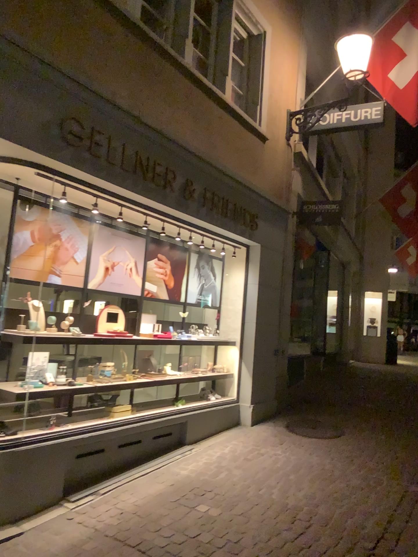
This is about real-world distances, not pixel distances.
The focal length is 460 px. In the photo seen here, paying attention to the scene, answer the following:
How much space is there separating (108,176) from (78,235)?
0.71 metres

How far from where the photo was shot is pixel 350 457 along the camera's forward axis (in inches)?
181

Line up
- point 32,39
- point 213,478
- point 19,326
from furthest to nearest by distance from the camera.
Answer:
point 213,478, point 19,326, point 32,39

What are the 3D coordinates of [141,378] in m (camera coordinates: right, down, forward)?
(-0.66, 1.05, 4.61)

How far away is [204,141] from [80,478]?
11.2 feet

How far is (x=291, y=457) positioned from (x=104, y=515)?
2000mm

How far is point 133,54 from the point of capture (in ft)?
12.8

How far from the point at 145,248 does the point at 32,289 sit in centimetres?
137

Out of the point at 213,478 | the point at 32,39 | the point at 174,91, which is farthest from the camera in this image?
the point at 174,91

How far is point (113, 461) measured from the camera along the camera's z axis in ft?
13.1

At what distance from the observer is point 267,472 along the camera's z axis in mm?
4105

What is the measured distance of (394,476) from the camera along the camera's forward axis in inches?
166

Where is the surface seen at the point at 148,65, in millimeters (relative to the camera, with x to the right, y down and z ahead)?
(-530, -1827, 4086)

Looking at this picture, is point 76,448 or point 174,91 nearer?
point 76,448

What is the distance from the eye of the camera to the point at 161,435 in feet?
14.9

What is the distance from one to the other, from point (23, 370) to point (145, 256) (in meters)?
1.72

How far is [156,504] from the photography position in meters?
3.42

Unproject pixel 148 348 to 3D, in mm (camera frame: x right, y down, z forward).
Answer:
(-646, 813, 4977)

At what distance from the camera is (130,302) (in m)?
4.75

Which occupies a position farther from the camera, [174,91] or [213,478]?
[174,91]

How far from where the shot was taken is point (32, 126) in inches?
121

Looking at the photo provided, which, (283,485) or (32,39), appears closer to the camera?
(32,39)

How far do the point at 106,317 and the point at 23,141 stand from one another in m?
1.95
